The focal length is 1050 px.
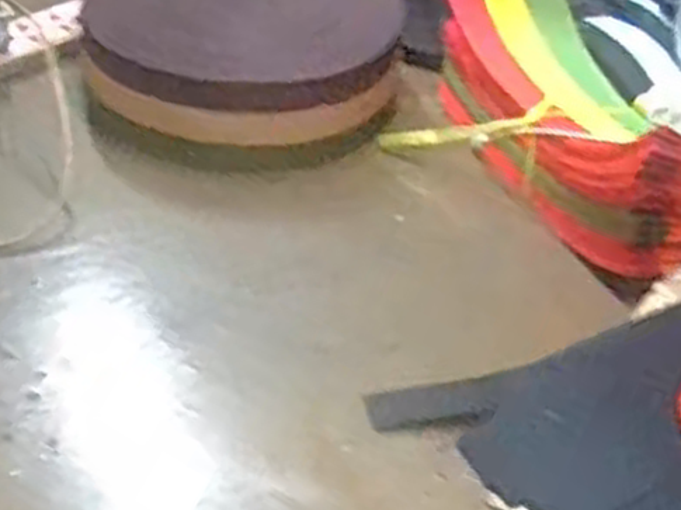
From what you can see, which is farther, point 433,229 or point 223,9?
point 223,9

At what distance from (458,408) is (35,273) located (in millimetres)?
279

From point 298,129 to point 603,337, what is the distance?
0.289 meters

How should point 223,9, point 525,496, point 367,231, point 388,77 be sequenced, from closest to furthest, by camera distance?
point 525,496 → point 367,231 → point 388,77 → point 223,9

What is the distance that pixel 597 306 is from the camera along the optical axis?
2.178ft

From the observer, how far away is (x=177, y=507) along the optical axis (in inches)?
21.27

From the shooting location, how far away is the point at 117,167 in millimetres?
774

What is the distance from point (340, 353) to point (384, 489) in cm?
10.3

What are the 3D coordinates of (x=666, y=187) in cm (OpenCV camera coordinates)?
(19.8, -4.1, 65.9)

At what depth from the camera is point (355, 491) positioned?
56.3 centimetres

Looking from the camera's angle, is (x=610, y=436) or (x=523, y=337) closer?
(x=610, y=436)

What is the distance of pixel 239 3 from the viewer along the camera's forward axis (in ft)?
2.983

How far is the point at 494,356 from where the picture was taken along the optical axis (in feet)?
2.085

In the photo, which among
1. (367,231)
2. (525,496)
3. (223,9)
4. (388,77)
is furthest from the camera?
(223,9)

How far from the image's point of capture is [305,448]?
1.901ft

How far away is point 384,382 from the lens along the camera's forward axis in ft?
2.039

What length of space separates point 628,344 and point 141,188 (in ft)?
1.160

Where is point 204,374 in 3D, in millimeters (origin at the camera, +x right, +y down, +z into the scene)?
(-81, 71, 620)

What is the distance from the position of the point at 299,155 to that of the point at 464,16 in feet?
0.560

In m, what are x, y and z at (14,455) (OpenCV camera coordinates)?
(-0.177, 0.109, 0.558)

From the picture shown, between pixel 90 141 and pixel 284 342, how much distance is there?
10.14 inches

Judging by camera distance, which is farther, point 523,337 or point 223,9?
point 223,9

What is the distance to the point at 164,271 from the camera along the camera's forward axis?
2.261ft
